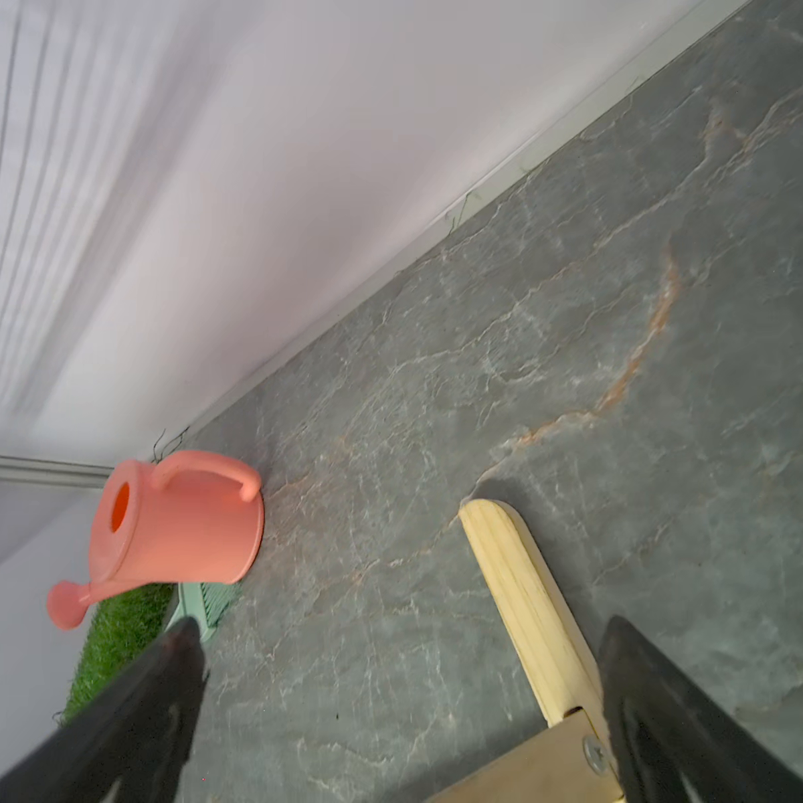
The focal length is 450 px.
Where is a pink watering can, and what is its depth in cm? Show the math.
Position in the image: (176, 528)
Endpoints: (129, 460), (164, 581)
Size in pixels = sqrt((164 - 129)^2 + (581 - 460)^2) = 126 px
Real size ≈ 10.2 cm
Distance from the camera = focal length * real size / size in pixels = 450 * 10.2 / 126 = 36.4 cm
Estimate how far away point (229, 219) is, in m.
0.340
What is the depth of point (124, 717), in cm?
7.3
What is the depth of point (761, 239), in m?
0.184
